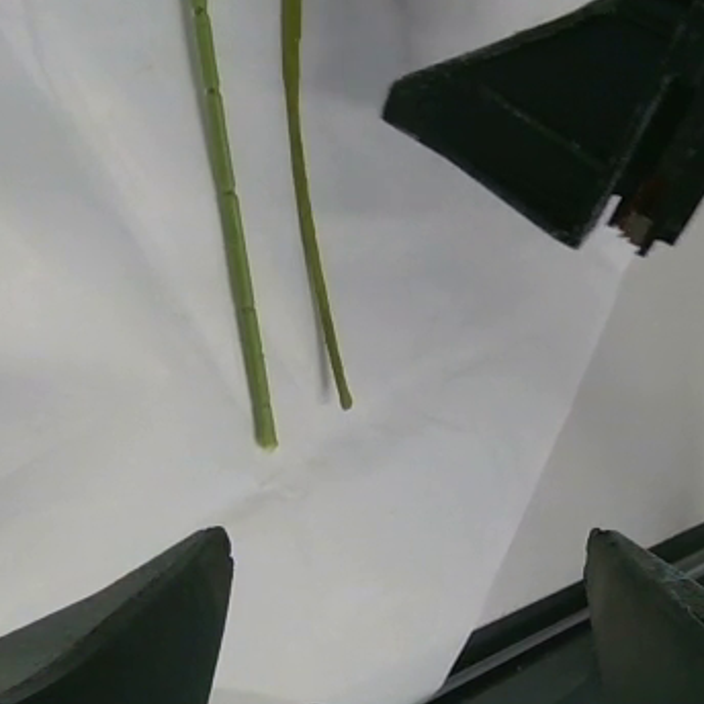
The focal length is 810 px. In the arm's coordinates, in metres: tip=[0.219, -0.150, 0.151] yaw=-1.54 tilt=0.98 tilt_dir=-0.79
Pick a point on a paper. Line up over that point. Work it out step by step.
Paper: at (3, 408)
Spot straight below the gripper: (73, 424)
Gap right in the picture: about -0.020 m
Gap up in the picture: about 0.008 m
Picture right, in the arm's axes = (cos(yaw), sin(yaw)) = (cos(-1.54), sin(-1.54)) = (0.031, -1.000)
Picture up, in the arm's axes = (-sin(yaw), cos(yaw)) = (1.000, 0.031)
Move = gap right * picture right + gap up * picture up = -0.020 * (0.031, -1.000) + 0.008 * (1.000, 0.031) = (0.007, 0.020) m
Goal = tip + move = (0.219, -0.150) + (0.007, 0.020) = (0.226, -0.130) m
Distance to move = sqrt(0.007^2 + 0.020^2) = 0.021 m
Already lined up (within 0.02 m)? 0.021 >= 0.02, so no
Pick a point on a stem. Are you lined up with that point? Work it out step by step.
Stem: at (260, 410)
Spot straight below the gripper: (73, 424)
Gap right in the picture: about 0.066 m
Gap up in the picture: about -0.007 m
Picture right, in the arm's axes = (cos(yaw), sin(yaw)) = (cos(-1.54), sin(-1.54)) = (0.031, -1.000)
Picture up, in the arm's axes = (-sin(yaw), cos(yaw)) = (1.000, 0.031)
Move = gap right * picture right + gap up * picture up = 0.066 * (0.031, -1.000) + (-0.007) * (1.000, 0.031) = (-0.005, -0.066) m
Goal = tip + move = (0.219, -0.150) + (-0.005, -0.066) = (0.214, -0.216) m
Distance to move = sqrt((-0.005)^2 + (-0.066)^2) = 0.066 m
Lined up (within 0.02 m)? 0.066 >= 0.02, so no
